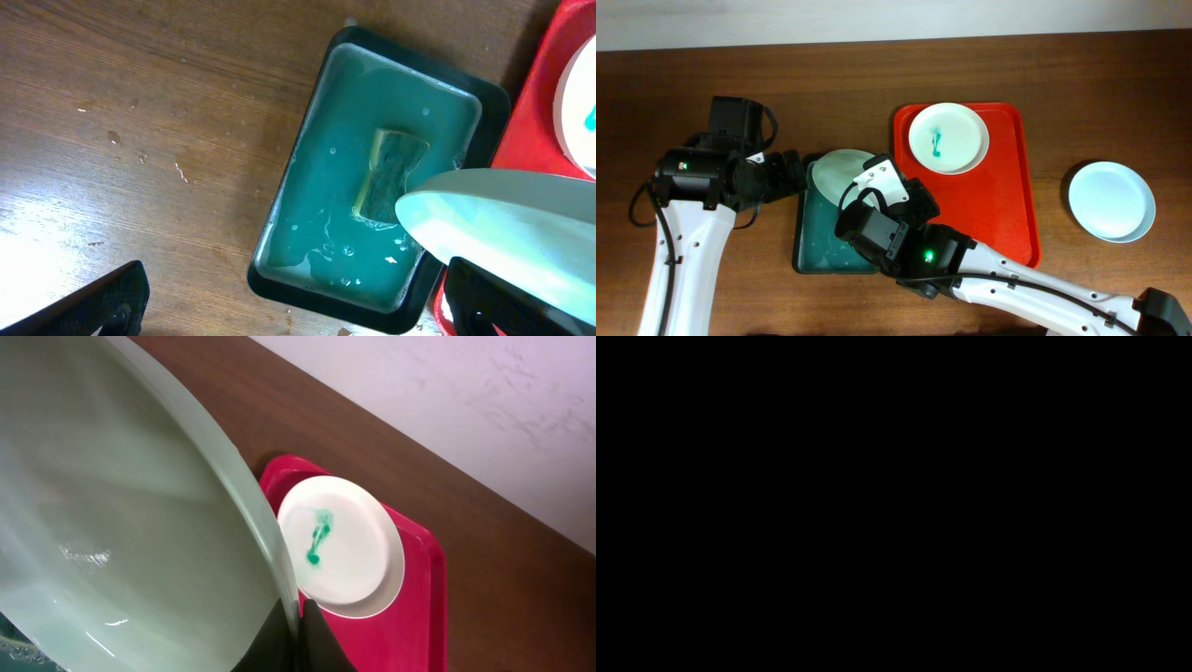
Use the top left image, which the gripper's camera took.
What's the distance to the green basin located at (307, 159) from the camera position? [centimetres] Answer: Maybe 31.6 centimetres.
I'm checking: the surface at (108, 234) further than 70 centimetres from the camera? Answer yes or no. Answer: No.
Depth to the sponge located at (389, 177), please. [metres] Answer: Around 0.311 metres.
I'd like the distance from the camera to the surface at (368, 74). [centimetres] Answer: Its depth is about 30.6 centimetres.
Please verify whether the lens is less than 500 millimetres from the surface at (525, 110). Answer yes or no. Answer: Yes.
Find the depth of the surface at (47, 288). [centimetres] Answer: The depth is 32.1 centimetres.
